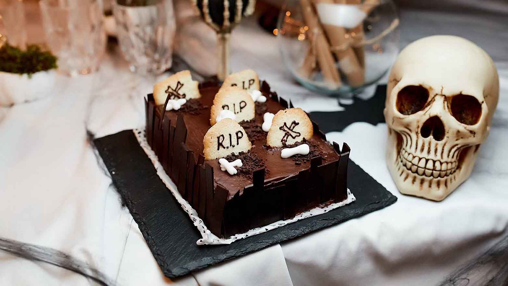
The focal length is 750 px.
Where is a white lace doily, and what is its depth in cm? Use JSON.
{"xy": [200, 222], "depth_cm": 65.9}
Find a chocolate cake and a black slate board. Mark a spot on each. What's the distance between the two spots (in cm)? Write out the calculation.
Chocolate cake: at (256, 173), depth: about 63.0 cm
Black slate board: at (179, 225), depth: about 66.7 cm
Gap in the image plane: about 8.4 cm
Depth gap = 66.7 - 63.0 = 3.7 cm
Distance = sqrt(gap in the image plane^2 + depth gap^2) = sqrt(8.4^2 + 3.7^2) = 9.2 cm
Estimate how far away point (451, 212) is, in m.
0.700
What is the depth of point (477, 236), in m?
0.703
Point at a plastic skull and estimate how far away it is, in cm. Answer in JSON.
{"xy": [439, 113], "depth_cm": 68.9}
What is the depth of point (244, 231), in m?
0.654
